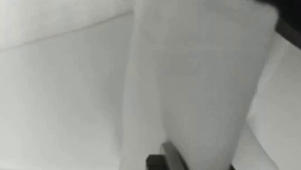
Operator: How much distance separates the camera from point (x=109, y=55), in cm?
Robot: Close to 27.8 centimetres.
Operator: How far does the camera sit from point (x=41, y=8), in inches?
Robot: Approximately 9.9 inches.
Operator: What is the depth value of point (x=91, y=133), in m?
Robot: That's 0.301 metres.
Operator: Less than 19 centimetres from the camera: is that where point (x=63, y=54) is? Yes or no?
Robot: no
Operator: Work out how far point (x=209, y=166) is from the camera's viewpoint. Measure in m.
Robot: The depth is 0.142 metres.
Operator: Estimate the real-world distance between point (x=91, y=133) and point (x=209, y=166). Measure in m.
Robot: 0.172 metres
